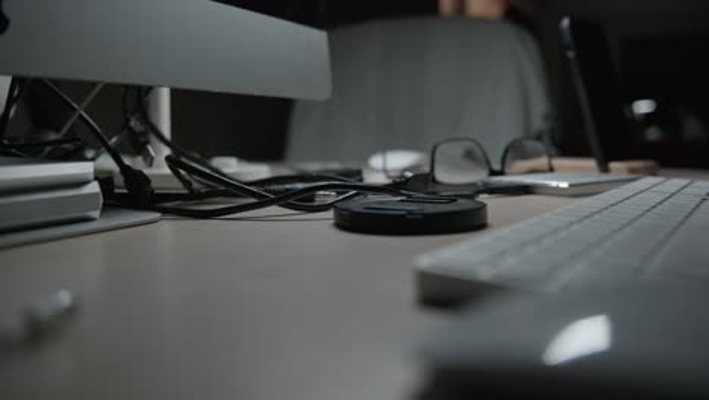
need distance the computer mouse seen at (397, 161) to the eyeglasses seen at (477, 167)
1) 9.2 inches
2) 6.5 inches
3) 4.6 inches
2
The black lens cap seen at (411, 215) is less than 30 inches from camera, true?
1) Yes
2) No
1
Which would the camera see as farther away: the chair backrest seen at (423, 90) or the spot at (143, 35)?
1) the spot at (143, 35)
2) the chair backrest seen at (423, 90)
2
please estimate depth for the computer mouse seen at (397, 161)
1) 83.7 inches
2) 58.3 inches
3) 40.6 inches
3
